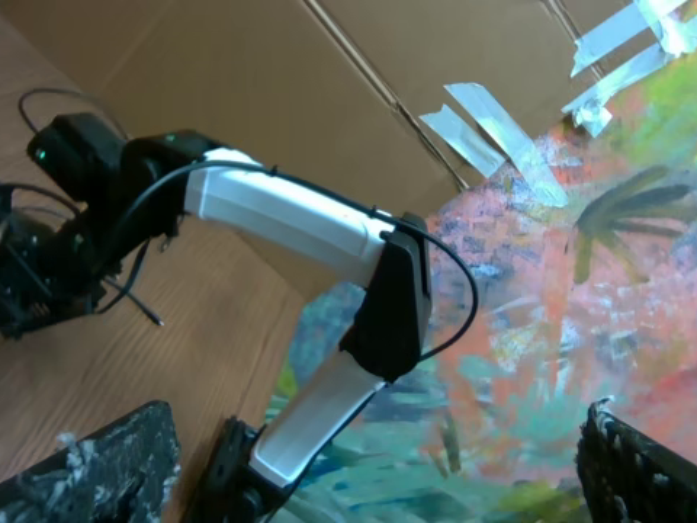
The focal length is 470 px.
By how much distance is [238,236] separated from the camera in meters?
1.039

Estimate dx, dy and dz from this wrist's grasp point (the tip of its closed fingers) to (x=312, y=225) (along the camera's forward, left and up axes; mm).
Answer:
(307, 35, 64)

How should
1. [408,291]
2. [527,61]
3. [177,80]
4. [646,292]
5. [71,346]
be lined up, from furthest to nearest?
[646,292]
[177,80]
[527,61]
[71,346]
[408,291]

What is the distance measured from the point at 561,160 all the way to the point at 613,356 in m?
0.510

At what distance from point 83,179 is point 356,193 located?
1.895 ft

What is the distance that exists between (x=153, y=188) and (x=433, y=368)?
89.9 centimetres

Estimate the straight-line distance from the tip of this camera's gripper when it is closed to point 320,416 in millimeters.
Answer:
380

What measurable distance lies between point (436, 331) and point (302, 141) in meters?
0.534

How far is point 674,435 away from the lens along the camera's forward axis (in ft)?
3.762

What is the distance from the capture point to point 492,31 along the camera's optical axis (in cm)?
78.0

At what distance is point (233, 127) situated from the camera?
92.7 centimetres

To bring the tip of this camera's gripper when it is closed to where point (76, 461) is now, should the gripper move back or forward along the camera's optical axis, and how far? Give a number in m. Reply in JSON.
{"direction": "back", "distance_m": 0.025}

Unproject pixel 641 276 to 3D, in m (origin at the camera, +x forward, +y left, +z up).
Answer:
(0.960, -0.625, -0.032)

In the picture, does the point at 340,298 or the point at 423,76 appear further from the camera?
the point at 340,298

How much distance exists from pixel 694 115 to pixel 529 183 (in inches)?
12.13

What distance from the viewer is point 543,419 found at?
1.188m

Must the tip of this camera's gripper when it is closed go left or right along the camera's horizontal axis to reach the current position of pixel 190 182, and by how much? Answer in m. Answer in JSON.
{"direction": "left", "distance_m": 0.139}

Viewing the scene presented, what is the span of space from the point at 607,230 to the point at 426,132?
423 mm

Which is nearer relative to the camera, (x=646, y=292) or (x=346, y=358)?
(x=346, y=358)

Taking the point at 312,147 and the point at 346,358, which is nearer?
the point at 346,358

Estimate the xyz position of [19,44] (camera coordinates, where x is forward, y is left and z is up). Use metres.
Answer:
(0.875, 0.581, 0.385)

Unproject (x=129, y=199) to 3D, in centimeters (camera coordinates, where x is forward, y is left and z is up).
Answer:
(42.0, 18.7, 5.3)

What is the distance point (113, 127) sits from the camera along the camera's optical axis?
93.5 centimetres

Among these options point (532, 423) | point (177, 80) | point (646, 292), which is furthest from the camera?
point (532, 423)

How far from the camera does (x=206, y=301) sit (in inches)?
33.62

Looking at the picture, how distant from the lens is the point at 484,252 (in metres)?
0.985

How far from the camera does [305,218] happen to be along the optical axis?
1.320ft
